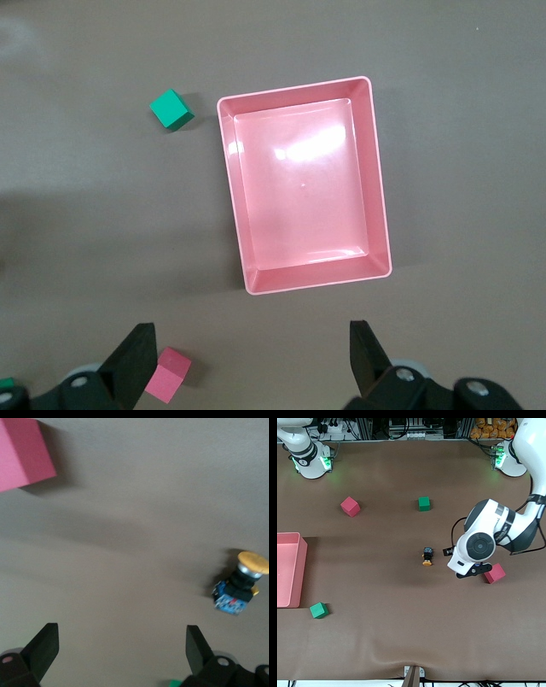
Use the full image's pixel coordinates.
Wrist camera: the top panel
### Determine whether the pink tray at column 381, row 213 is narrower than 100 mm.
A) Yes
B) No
B

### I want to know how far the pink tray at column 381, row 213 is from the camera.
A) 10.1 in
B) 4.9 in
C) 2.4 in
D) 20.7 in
D

